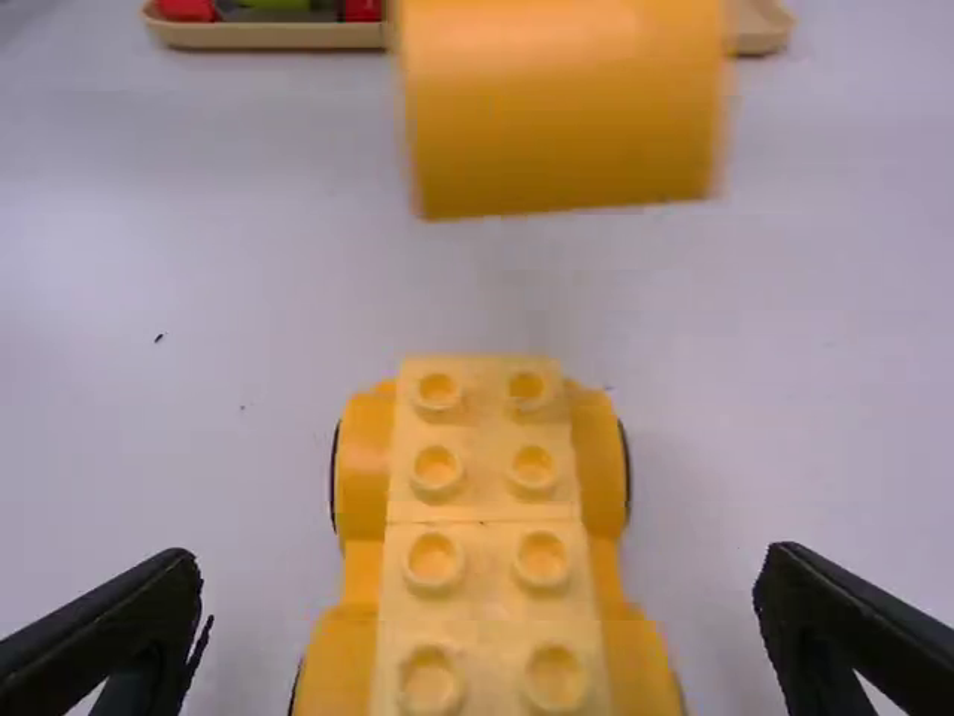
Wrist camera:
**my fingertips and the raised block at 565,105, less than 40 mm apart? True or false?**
False

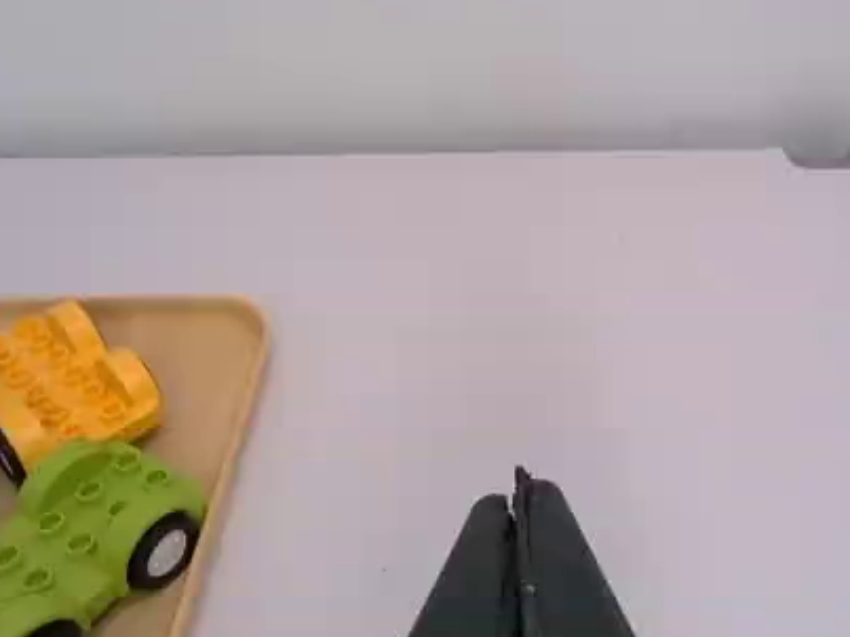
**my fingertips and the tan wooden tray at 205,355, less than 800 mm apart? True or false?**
True

